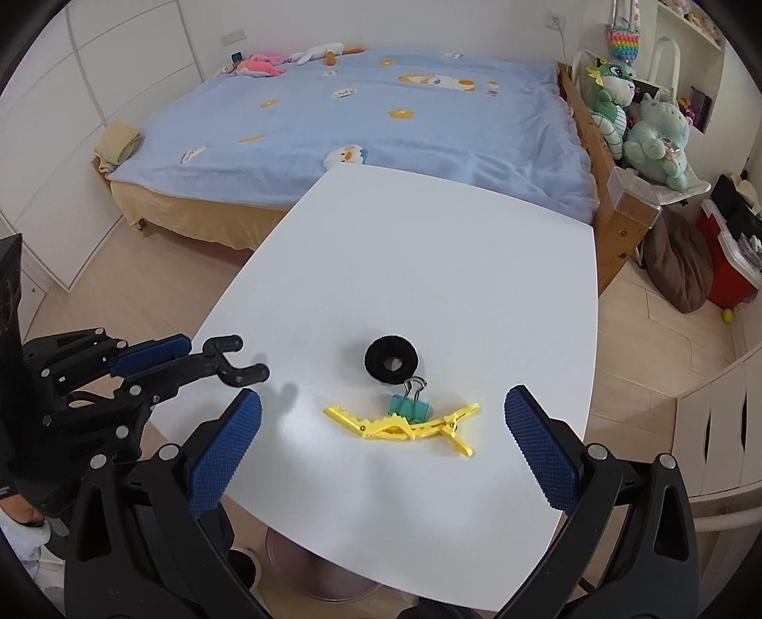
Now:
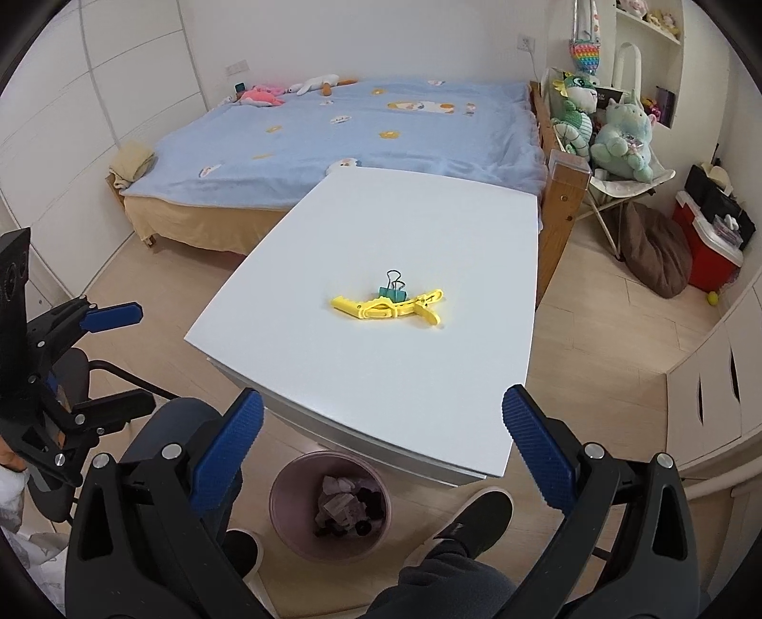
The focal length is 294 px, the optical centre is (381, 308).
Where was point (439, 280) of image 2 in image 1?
[474, 378]
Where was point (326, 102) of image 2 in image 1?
[329, 72]
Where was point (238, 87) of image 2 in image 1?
[235, 56]
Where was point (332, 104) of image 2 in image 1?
[336, 75]
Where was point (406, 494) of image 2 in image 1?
hidden
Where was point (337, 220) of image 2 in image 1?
[333, 256]
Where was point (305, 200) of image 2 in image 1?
[290, 216]
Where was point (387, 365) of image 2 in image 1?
[399, 506]
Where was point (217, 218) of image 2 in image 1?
[202, 210]
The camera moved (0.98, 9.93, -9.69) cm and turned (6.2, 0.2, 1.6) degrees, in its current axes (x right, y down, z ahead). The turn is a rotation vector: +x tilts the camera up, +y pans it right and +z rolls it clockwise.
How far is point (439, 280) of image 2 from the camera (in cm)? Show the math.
Same point in image 1: (474, 378)
Lens distortion: small
With the camera's turn undone = (474, 378) rotated by (-6.2, -0.2, -1.6) degrees = (478, 410)
Shift in y = 410 − 280 = 130 px
Pixels from centre = 410 − 308 = 102 px
Depth = (focal length × move down − pixels from centre × move ahead) / shift = (294 × 9.93 − 102 × (-9.69)) / 130 = (2919.42 − (-988.38)) / 130 = 3907.8 / 130 = 30.1 cm
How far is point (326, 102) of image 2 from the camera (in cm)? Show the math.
Same point in image 1: (329, 72)
Lens distortion: too large to triangulate
Estimated depth ≈ 116.0 cm
